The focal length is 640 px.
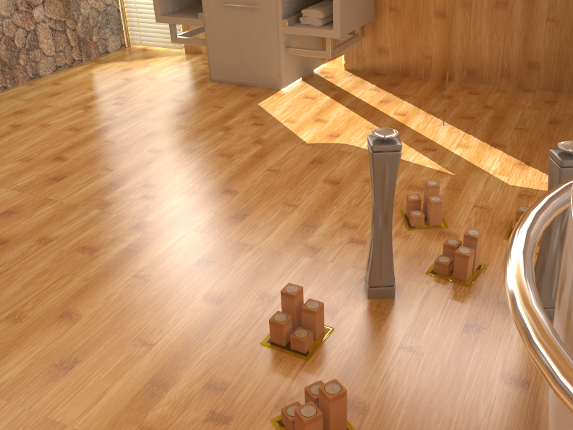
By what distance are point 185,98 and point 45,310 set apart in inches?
73.5

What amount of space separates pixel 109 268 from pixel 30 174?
2.88ft

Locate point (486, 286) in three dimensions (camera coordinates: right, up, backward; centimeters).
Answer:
(57, -20, -181)

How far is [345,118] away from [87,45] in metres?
1.97

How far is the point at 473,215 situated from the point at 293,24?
1.66 metres

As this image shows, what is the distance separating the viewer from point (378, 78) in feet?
12.0

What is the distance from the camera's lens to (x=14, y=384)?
1.55 meters

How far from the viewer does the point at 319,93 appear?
3.46 metres

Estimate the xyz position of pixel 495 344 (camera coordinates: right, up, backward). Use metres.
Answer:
(0.53, -0.33, -1.59)

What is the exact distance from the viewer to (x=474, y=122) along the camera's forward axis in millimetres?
2976

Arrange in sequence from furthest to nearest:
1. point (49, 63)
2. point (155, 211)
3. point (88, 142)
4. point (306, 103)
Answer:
point (49, 63)
point (306, 103)
point (88, 142)
point (155, 211)

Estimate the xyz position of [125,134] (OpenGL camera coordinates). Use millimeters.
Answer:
(-741, 371, -3011)

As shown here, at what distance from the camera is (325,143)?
9.24 ft

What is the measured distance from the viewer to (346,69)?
3.83 metres

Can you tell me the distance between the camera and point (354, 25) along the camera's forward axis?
3.37 m

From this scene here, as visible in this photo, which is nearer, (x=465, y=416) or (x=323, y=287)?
(x=465, y=416)

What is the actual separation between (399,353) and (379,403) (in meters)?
0.18

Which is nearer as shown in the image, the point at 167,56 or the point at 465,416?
the point at 465,416

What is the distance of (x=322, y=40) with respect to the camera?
12.6 ft

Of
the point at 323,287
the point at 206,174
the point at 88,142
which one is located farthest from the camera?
the point at 88,142

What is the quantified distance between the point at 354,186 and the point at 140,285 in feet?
3.02

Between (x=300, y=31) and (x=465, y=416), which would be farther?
(x=300, y=31)

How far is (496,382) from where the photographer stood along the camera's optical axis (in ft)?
4.82
